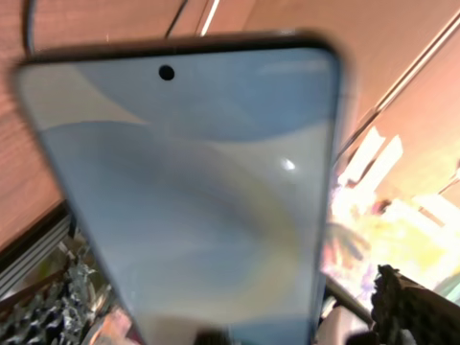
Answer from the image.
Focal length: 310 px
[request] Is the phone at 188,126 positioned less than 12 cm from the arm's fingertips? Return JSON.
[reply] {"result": true}
